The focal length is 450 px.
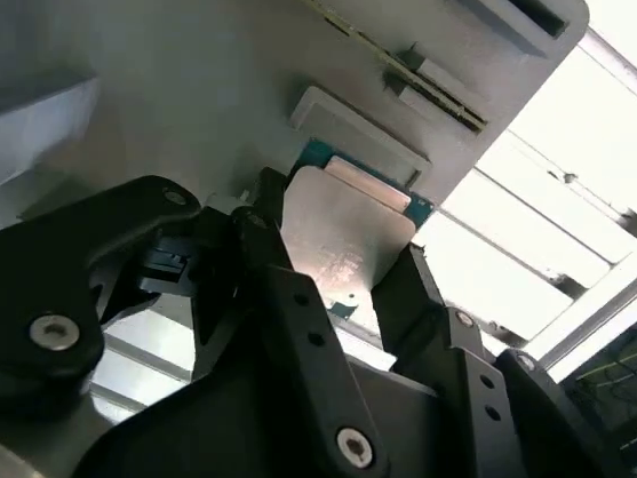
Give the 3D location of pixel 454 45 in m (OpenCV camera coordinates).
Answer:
(0.049, -0.070, 0.165)

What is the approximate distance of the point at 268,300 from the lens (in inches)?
3.25

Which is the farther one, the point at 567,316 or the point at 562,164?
the point at 567,316

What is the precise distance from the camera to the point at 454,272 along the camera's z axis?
219 mm

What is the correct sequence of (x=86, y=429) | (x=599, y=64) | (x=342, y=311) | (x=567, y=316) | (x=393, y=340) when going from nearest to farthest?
1. (x=86, y=429)
2. (x=393, y=340)
3. (x=342, y=311)
4. (x=599, y=64)
5. (x=567, y=316)

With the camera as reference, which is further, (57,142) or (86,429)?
(57,142)

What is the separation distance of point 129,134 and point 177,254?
101 millimetres

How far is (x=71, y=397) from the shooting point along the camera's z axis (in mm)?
59

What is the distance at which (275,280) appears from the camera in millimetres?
87

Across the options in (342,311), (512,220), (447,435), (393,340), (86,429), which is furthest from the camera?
(512,220)

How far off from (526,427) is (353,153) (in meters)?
0.108

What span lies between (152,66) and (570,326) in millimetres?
232

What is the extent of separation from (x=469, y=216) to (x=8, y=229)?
0.179 metres

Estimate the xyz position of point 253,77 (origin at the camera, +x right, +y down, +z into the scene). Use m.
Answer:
(-0.025, -0.061, 0.170)

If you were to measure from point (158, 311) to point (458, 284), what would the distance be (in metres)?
0.150

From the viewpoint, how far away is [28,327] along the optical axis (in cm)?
5.9

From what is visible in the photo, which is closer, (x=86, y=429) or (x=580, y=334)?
(x=86, y=429)

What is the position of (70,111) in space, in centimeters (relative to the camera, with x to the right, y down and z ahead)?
(-9.0, -4.6, 16.1)

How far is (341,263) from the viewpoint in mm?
146

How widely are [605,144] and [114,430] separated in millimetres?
209

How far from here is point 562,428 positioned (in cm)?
9.4

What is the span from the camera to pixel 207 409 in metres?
0.066

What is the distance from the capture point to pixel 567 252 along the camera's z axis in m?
0.216
